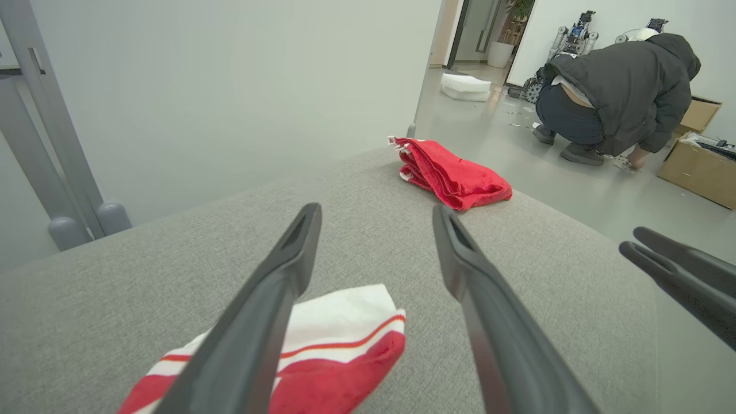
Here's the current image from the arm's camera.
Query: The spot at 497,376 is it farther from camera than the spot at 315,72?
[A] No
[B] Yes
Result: [A] No
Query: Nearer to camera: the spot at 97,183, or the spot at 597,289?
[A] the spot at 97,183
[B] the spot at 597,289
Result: [B] the spot at 597,289
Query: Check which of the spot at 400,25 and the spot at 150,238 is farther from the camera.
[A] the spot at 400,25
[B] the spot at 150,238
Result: [A] the spot at 400,25
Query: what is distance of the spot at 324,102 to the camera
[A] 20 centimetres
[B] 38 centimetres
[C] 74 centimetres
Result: [C] 74 centimetres
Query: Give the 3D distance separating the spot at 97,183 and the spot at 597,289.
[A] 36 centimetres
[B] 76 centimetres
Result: [B] 76 centimetres
